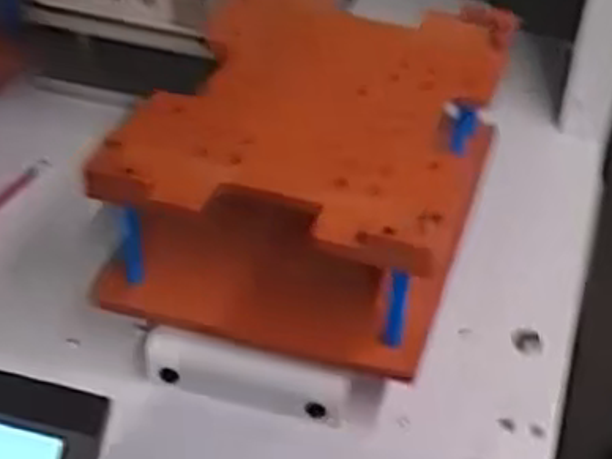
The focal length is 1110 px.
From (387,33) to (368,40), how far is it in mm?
14

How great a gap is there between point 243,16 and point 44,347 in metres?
0.258

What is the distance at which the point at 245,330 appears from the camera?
0.633 metres

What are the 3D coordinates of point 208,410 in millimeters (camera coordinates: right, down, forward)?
(-57, 108, 662)

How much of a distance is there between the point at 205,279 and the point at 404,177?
4.89 inches

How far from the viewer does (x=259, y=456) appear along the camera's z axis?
2.175 feet

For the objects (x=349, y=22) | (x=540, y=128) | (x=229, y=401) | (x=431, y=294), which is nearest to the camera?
(x=431, y=294)

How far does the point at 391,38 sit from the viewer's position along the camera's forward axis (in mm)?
723

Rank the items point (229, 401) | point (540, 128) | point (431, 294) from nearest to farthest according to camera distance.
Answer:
point (431, 294)
point (229, 401)
point (540, 128)

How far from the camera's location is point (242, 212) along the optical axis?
0.594 m

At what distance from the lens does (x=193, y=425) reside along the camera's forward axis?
0.668 m

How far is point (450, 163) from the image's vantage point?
0.639 meters

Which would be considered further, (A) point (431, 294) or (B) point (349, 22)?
(B) point (349, 22)

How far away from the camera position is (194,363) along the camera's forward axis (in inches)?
25.67

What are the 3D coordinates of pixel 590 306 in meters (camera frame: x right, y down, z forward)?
(0.321, 0.087, 1.229)

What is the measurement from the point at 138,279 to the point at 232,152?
0.091m

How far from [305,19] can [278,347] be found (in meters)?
0.242

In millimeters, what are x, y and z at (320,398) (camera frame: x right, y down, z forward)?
(9, 98, 640)

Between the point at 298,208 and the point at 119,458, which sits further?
the point at 119,458

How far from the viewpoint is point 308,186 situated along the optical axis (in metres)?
0.606

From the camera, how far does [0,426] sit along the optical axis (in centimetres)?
66.5

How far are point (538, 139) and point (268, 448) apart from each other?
38.0cm

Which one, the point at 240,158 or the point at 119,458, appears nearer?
the point at 240,158
